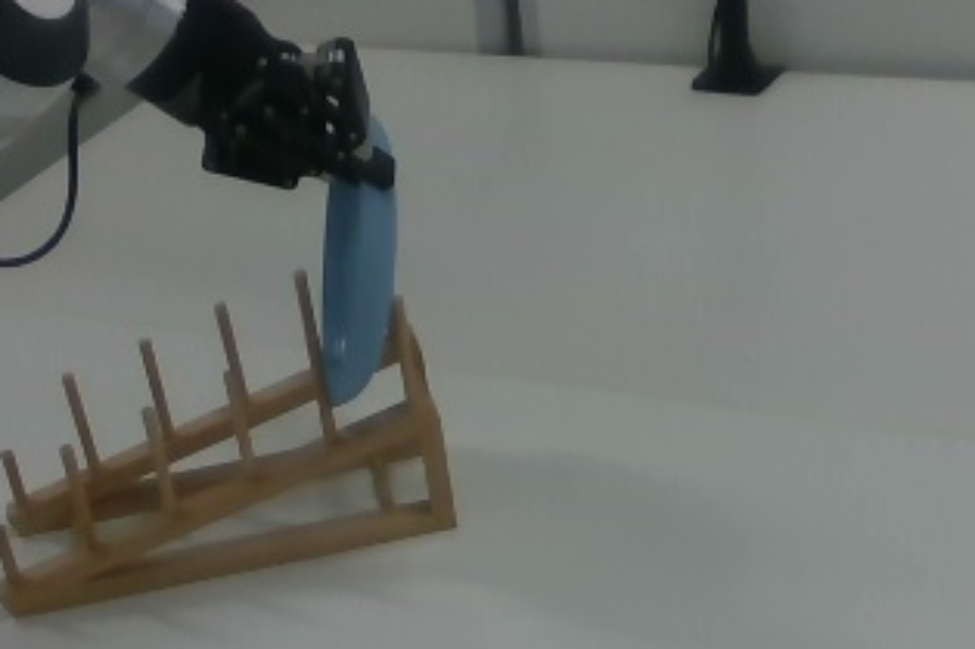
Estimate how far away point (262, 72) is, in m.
1.059
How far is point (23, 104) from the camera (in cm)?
91.5
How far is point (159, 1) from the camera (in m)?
0.999
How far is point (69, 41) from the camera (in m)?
0.916
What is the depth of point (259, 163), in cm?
112.7
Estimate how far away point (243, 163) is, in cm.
112.8
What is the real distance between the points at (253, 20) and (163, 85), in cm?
6.6
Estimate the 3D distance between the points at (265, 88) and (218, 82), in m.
0.039
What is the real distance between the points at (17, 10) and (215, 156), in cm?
24.7
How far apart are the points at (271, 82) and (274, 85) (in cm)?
0.3
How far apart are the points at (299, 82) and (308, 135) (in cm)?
3.8
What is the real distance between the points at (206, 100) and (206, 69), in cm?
1.9
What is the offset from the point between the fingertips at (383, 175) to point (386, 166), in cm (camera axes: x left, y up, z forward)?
-0.3, 0.2, -2.0
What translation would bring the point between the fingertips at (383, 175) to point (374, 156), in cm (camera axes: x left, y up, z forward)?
0.4, 0.7, -2.7
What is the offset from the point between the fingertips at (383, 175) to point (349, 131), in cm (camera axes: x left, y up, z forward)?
1.8, 1.7, -5.4
